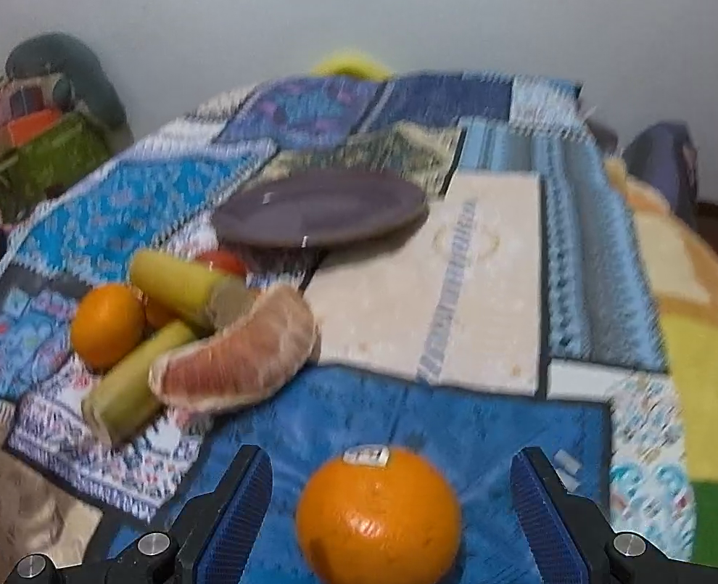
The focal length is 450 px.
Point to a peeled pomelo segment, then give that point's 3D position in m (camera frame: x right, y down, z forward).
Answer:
(238, 359), at (-0.064, 0.035, 0.231)

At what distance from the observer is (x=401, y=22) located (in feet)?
4.033

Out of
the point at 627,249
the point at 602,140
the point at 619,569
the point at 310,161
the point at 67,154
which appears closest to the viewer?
the point at 619,569

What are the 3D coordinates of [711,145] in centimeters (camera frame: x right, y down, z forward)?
(128.3, -59.9, 122.7)

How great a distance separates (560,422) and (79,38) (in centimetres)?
195.3

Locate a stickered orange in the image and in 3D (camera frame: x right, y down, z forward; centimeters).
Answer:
(377, 526), at (0.6, 8.1, 14.1)

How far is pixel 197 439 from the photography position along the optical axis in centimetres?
22.3

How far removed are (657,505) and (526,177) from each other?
0.344 m

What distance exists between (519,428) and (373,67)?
1.385 m

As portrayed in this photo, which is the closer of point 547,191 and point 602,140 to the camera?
point 547,191

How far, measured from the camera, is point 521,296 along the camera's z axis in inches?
11.51

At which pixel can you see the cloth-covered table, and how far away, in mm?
(494,270), 317 mm

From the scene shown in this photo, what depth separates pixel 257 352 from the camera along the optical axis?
0.782ft

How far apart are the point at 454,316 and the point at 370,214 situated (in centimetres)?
13.7

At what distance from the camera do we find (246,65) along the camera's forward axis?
54.11 inches

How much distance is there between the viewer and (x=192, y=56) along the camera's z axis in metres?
1.357

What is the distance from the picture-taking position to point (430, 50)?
4.185ft

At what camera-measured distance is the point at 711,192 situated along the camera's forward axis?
52.96 inches

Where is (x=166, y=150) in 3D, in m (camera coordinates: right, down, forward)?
(-0.288, -0.217, 0.607)

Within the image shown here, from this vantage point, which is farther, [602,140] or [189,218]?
[602,140]
